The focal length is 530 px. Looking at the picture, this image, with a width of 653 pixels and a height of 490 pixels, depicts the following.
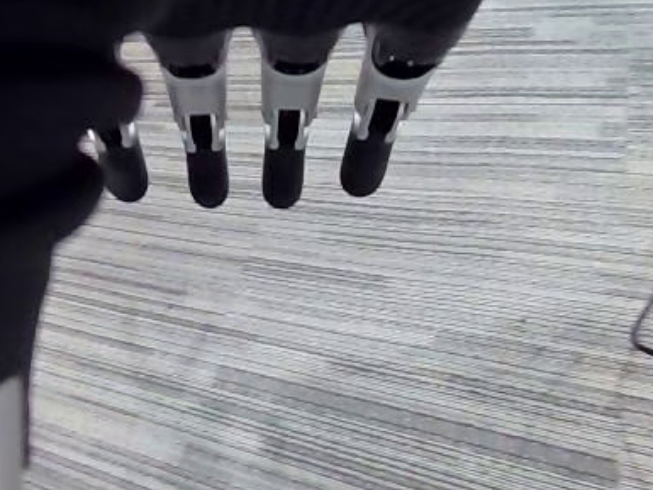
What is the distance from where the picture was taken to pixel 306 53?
13.4cm

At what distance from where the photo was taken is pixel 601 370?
0.537 metres

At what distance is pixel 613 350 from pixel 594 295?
0.203ft

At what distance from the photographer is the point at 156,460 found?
0.573 meters

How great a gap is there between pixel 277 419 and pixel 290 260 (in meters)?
0.214

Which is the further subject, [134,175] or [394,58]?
[134,175]

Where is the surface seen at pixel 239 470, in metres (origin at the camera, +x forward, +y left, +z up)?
(0.548, 0.094, -0.246)

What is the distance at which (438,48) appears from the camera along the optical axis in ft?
0.353

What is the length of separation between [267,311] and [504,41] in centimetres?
52.0

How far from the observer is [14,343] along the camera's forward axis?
71 millimetres

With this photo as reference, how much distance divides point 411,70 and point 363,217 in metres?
0.586

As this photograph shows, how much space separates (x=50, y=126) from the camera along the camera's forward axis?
6.4cm

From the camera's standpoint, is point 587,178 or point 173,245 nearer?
point 587,178

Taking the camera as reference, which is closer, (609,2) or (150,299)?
(150,299)

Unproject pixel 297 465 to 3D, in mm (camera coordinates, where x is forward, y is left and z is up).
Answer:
(539, 30, -234)

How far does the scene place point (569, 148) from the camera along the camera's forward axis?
0.696 m

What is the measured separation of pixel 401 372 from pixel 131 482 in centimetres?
33.1

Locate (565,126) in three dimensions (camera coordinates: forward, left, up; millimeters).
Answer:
(717, -294, 143)

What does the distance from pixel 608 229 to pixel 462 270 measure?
157 mm

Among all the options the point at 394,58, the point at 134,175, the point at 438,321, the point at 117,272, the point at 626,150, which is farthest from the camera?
the point at 117,272

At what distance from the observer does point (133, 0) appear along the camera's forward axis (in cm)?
6.5

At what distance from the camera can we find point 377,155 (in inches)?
6.31

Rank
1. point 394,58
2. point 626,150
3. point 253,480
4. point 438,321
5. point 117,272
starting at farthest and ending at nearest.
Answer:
1. point 117,272
2. point 626,150
3. point 438,321
4. point 253,480
5. point 394,58
